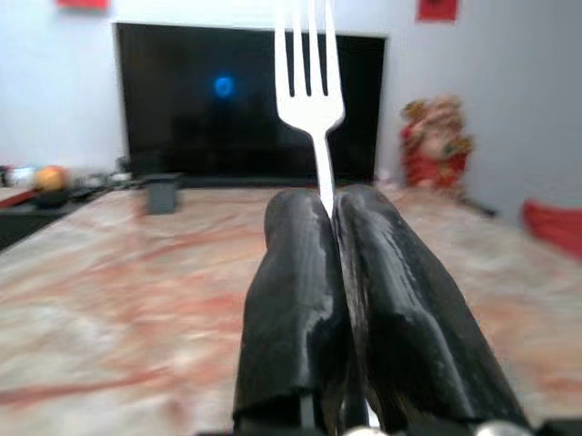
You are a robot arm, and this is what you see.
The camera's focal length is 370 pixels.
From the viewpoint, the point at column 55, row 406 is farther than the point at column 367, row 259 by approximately 199 millimeters.
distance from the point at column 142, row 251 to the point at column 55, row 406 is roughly 306 millimeters
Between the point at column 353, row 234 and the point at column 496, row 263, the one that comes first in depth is the point at column 353, row 234.
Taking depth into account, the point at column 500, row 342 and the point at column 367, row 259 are 355 millimeters apart.
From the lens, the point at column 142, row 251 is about 556 millimeters away.
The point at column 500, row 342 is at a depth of 349 millimeters.
